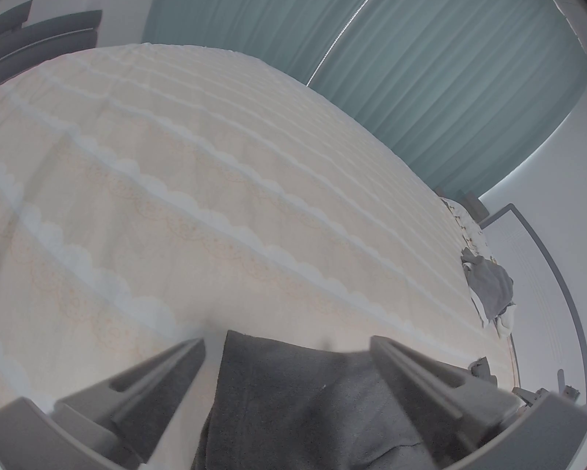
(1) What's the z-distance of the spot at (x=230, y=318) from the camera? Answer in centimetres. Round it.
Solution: ~10 centimetres.
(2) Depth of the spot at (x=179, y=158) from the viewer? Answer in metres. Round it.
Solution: ~0.15 metres.
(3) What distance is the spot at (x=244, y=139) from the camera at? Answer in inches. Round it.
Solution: ~9 inches.
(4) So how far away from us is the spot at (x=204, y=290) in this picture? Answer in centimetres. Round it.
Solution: ~10 centimetres.
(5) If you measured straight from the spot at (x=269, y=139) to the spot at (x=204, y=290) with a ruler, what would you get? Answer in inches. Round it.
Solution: ~9 inches.
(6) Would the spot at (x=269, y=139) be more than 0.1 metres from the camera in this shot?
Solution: Yes.
